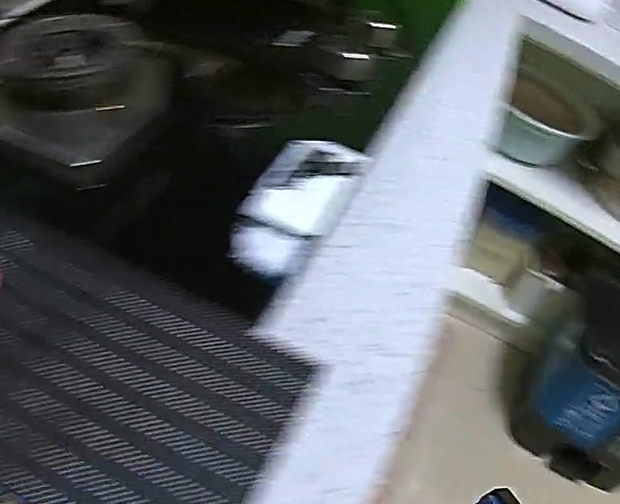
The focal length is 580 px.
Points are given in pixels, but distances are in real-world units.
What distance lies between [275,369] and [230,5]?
18.45 inches

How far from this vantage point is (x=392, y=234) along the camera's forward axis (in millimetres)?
409

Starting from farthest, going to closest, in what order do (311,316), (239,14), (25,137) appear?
(239,14) > (25,137) > (311,316)

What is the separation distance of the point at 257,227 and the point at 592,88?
117.4cm

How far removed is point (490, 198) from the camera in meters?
1.288

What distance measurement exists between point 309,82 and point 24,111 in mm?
250

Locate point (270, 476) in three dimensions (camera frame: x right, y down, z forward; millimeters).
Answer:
(-18, 108, 268)

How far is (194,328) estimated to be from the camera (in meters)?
0.317

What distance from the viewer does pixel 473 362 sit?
1.348 metres

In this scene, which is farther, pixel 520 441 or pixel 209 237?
pixel 520 441

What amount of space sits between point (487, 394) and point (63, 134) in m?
1.151

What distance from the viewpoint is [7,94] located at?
1.363 feet

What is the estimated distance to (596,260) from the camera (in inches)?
45.29

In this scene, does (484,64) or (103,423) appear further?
(484,64)

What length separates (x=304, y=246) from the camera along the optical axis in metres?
0.370

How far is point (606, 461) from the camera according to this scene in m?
1.107

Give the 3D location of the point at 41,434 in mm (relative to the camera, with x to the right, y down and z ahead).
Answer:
(-131, 87, 253)

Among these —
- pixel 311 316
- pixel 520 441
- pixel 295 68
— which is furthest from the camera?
pixel 520 441

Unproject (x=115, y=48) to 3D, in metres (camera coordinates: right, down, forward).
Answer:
(-0.150, -0.168, 0.433)

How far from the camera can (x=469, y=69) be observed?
64.0cm

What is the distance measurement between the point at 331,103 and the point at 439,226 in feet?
0.505

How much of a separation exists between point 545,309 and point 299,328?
112.9 cm

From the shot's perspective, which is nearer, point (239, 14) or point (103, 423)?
point (103, 423)
